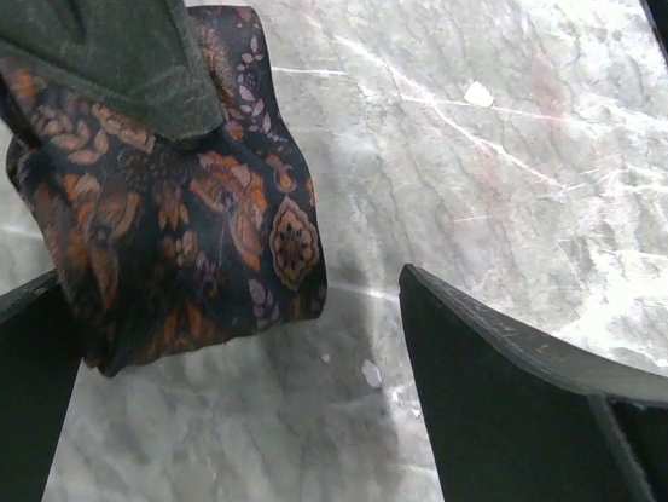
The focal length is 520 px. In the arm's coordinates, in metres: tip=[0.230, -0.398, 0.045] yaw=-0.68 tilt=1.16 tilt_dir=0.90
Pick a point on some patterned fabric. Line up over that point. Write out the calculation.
Patterned fabric: at (175, 223)
Where the gripper would land: (247, 276)
Gap right in the picture: about -0.014 m
Gap up in the picture: about 0.006 m
Picture right, in the arm's axes = (cos(yaw), sin(yaw)) = (cos(-0.68), sin(-0.68)) = (0.778, -0.629)
Picture up, in the arm's axes = (-sin(yaw), cos(yaw)) = (0.629, 0.778)
Move = gap right * picture right + gap up * picture up = -0.014 * (0.778, -0.629) + 0.006 * (0.629, 0.778) = (-0.007, 0.013) m
Goal = tip + move = (0.230, -0.398) + (-0.007, 0.013) = (0.223, -0.385) m
Distance to move = sqrt((-0.007)^2 + 0.013^2) = 0.015 m
Already lined up (within 0.02 m)? 0.015 < 0.02, so yes
